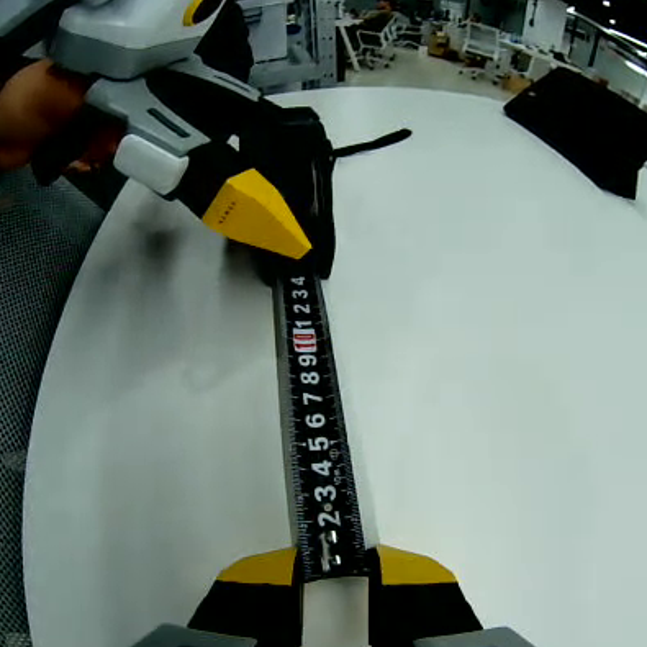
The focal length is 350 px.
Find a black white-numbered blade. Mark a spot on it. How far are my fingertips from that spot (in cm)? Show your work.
Where the fingertips would meet: pixel (347, 534), depth: about 12.5 cm
Black white-numbered blade: pixel (321, 480), depth: about 11.8 cm
Ahead = object depth - fingertip depth = 11.8 - 12.5 = -0.7 cm
Right of the fingertips: about -0.9 cm
Down from the fingertips: about -2.5 cm
Distance = sqrt(ahead^2 + right^2 + down^2) = sqrt((-0.7)^2 + (-0.9)^2 + (-2.5)^2) = 2.7 cm
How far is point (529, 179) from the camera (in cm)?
25.2
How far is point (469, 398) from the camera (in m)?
0.155
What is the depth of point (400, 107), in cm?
33.1
